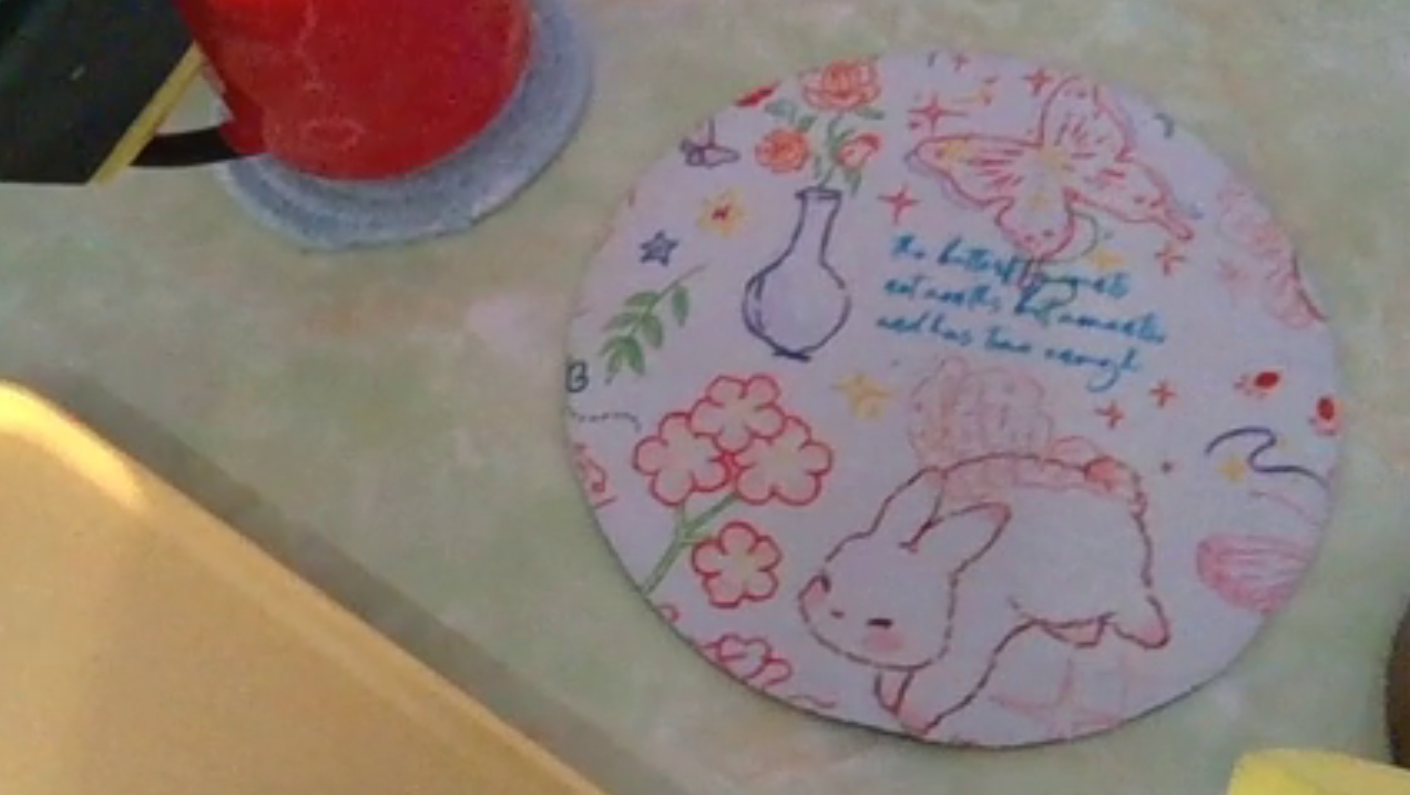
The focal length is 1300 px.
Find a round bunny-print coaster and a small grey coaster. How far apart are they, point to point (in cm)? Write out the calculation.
Round bunny-print coaster: pixel (956, 404), depth ≈ 29.3 cm
Small grey coaster: pixel (473, 161), depth ≈ 34.6 cm
Difference in the image plane ≈ 12.8 cm
Depth difference = 34.6 - 29.3 = 5.3 cm
Straight-line distance = sqrt(difference in the image plane^2 + depth difference^2) = sqrt(12.8^2 + 5.3^2) = 13.9 cm
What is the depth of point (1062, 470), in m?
0.281
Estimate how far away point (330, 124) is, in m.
0.302
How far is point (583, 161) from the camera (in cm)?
34.9
